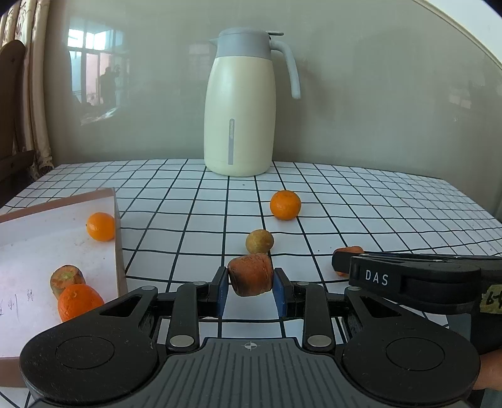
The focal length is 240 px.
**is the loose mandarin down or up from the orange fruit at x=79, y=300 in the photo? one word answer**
up

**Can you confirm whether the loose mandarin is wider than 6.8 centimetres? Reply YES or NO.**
NO

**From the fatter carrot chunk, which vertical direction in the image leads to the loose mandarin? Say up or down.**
up

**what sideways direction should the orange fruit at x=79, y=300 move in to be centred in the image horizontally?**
right

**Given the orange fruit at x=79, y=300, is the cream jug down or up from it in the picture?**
up

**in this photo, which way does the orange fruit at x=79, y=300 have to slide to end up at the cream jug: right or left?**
right

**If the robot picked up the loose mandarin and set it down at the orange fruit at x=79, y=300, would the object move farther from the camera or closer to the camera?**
closer

